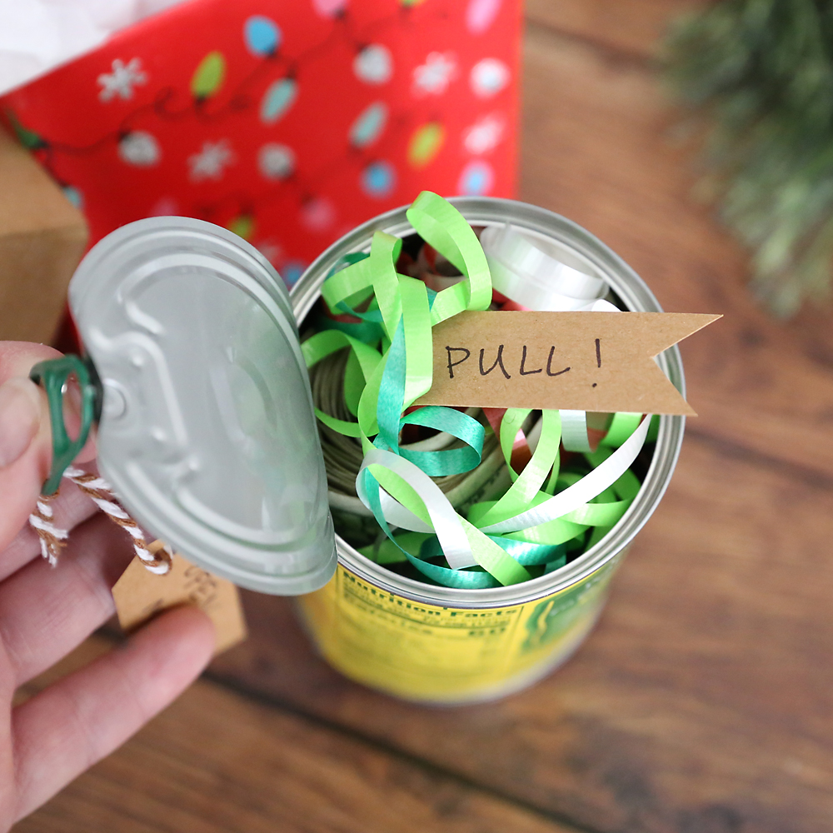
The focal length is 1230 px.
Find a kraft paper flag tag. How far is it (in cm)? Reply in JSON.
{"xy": [558, 361], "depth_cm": 25.9}
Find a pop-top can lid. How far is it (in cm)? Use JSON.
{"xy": [206, 401], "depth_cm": 24.2}
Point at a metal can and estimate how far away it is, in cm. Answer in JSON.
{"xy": [498, 618], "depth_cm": 27.0}
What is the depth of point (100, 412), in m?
0.231
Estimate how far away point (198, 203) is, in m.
0.341
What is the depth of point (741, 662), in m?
0.350
